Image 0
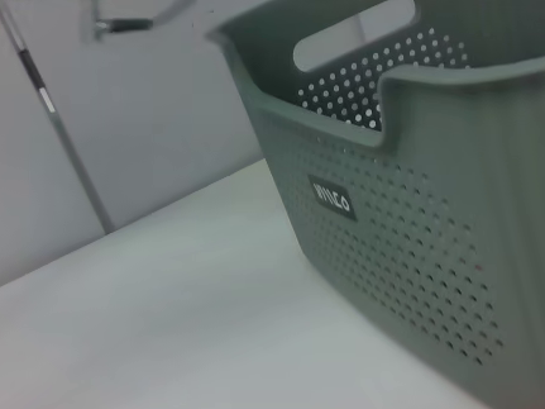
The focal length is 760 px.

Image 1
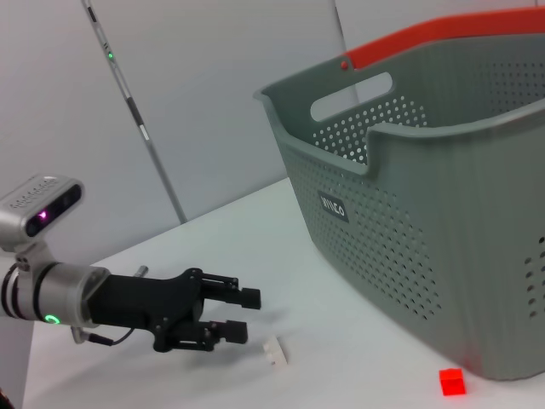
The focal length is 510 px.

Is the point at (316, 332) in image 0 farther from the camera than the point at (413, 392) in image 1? yes
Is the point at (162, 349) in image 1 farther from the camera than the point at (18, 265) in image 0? no
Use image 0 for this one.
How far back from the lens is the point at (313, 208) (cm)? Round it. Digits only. 51
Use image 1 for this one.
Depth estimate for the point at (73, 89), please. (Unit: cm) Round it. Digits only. 75
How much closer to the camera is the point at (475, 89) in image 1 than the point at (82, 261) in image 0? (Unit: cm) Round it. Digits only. 19
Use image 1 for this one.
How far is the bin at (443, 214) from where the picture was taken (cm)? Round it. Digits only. 31
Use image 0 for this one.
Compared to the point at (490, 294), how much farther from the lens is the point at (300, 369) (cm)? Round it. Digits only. 16
